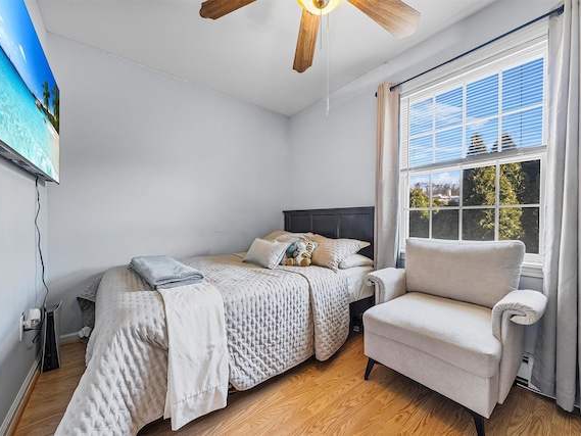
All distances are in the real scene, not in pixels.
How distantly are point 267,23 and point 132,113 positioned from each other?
1.58m

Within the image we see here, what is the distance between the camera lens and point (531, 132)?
1.68 m

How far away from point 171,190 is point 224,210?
65cm

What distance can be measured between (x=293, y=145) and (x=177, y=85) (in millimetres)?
1594

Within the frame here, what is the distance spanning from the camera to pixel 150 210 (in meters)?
2.68

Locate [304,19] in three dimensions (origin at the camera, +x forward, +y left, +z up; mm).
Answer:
(1479, -86, 1153)

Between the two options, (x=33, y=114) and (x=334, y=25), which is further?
(x=334, y=25)

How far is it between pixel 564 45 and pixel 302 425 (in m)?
2.54

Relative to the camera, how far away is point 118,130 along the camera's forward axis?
250cm

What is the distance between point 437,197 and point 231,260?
2026mm

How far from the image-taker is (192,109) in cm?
291

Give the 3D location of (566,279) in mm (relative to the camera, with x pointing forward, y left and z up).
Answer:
(1353, -1508, -335)

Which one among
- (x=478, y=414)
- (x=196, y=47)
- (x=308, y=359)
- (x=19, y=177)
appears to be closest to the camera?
(x=478, y=414)

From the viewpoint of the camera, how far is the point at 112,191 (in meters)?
2.47

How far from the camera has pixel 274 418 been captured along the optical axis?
4.58 feet

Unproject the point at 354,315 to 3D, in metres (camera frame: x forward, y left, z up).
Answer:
(2.51, -0.64, -0.96)

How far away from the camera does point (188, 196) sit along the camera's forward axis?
9.54 feet

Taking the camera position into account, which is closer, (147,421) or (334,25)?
(147,421)

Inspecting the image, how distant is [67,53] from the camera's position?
2.26m

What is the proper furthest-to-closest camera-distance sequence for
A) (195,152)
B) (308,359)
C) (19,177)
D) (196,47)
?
(195,152)
(196,47)
(308,359)
(19,177)

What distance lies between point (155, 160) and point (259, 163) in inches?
50.1

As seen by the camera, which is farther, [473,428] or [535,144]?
[535,144]

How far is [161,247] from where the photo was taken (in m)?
2.74
